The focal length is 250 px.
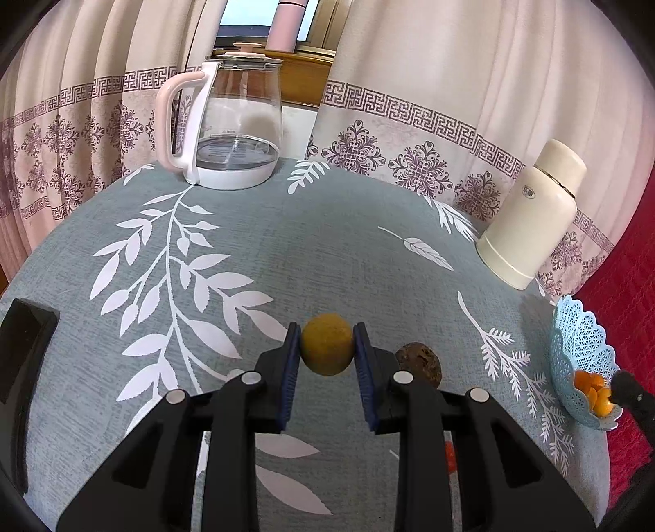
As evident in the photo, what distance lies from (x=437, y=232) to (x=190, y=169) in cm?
37.7

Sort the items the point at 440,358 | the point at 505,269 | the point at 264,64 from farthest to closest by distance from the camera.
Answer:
the point at 505,269 > the point at 264,64 > the point at 440,358

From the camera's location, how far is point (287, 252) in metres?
0.245

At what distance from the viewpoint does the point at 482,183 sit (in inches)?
19.81

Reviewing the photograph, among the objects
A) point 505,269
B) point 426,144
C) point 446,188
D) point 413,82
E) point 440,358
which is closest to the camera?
point 440,358

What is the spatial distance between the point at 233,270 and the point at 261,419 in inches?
6.45

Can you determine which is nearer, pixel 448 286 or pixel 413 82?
pixel 448 286

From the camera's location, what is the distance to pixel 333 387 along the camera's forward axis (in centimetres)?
15.6

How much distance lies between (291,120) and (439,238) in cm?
38.7

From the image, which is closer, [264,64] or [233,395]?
[233,395]

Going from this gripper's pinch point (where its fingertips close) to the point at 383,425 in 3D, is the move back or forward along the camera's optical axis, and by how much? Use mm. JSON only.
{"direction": "back", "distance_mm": 65}

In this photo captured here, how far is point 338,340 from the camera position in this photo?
0.108 m

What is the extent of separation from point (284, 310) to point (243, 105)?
0.888 ft

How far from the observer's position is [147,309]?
0.156m

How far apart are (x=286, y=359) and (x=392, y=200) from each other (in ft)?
1.223

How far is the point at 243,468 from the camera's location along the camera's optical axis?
0.141 ft

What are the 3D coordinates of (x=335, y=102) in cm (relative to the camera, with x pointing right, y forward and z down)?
(1.8, 38.3, -29.7)

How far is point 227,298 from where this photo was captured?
0.187 metres

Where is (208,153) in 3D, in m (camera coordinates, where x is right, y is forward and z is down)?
(-0.161, 0.296, -0.159)

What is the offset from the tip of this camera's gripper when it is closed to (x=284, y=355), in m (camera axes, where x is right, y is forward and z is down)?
(-0.015, -0.038, -0.001)

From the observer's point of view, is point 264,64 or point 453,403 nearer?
point 453,403

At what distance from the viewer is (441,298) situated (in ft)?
0.816

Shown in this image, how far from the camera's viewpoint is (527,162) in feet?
1.429

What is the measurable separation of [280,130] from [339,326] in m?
0.348

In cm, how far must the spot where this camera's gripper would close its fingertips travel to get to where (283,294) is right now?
8.4

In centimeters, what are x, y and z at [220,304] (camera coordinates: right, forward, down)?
(-8.0, 18.1, 2.8)

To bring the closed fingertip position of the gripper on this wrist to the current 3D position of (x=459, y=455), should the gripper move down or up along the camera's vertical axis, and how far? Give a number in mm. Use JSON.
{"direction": "down", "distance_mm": 25}
